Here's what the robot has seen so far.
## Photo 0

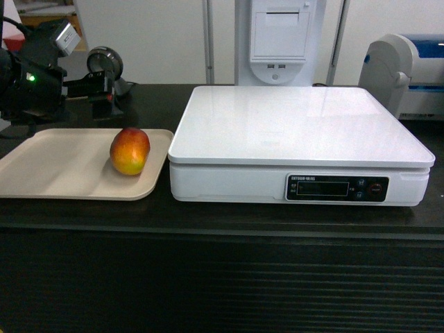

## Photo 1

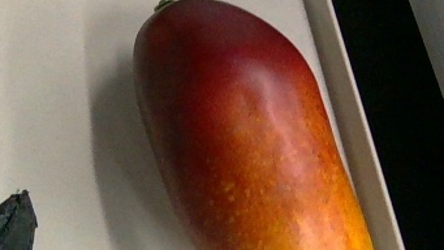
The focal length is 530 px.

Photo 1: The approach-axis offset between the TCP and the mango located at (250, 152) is 4.4 cm.
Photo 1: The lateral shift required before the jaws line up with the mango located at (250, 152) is 0.7 cm right.
